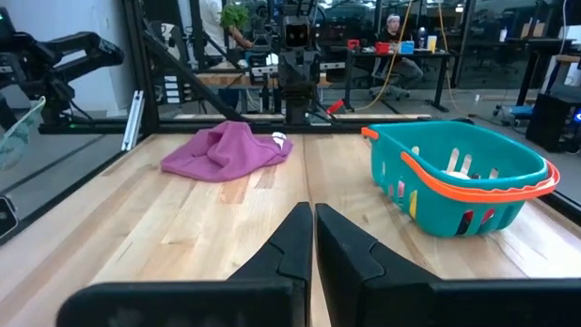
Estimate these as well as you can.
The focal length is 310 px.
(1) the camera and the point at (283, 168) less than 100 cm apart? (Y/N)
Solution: Y
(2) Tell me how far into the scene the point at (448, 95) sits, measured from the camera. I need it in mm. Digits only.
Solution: 5044
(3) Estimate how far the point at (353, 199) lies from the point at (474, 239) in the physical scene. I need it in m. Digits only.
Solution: 0.166
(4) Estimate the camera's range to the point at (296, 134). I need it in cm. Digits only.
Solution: 74.8
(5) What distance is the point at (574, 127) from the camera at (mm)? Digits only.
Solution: 2868
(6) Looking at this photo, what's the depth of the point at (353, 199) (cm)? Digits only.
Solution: 46.6
